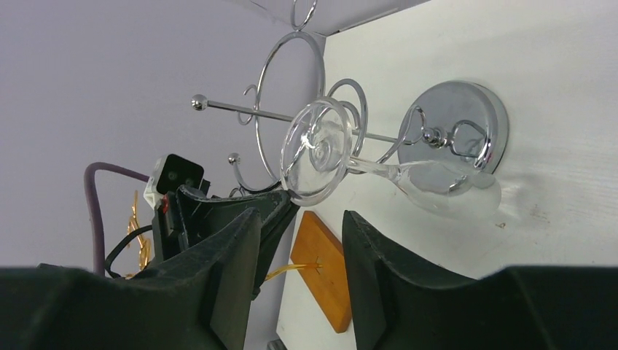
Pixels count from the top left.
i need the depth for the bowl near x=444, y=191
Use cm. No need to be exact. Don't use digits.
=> Thirty-nine centimetres
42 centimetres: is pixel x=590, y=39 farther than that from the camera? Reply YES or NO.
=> NO
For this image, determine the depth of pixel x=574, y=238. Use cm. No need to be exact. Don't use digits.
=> Twenty-eight centimetres
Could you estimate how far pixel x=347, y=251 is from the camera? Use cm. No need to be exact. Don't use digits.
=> Twelve centimetres
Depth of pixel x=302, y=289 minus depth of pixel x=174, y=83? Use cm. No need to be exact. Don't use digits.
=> Ten centimetres
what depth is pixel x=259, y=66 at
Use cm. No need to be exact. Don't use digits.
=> Sixty-six centimetres
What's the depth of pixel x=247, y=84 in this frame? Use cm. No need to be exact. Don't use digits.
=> Sixty-five centimetres
